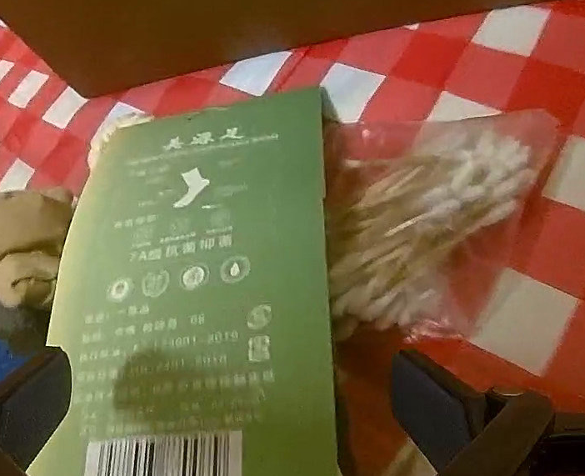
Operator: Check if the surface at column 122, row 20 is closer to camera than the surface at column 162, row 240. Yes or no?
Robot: no
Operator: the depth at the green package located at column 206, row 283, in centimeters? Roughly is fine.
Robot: roughly 18 cm
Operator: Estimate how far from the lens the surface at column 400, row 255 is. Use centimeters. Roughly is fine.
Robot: roughly 19 cm
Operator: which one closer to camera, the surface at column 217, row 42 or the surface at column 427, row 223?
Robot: the surface at column 427, row 223
